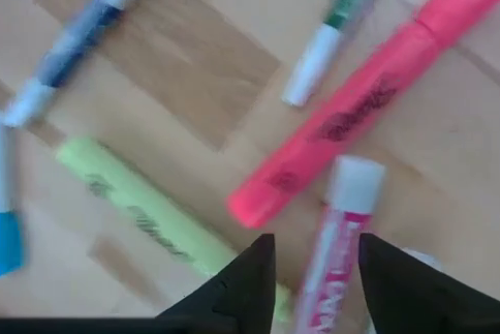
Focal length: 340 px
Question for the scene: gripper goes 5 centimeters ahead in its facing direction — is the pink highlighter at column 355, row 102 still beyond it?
Nope

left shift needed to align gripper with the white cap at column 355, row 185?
Nope

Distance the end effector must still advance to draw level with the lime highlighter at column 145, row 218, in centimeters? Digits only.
3.1

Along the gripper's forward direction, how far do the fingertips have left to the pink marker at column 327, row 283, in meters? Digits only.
0.012

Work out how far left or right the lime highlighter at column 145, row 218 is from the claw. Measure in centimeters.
left: 6.9

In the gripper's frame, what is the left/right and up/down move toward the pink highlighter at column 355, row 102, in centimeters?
right: 1.4, up: 4.2

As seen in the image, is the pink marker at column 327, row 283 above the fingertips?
Nope

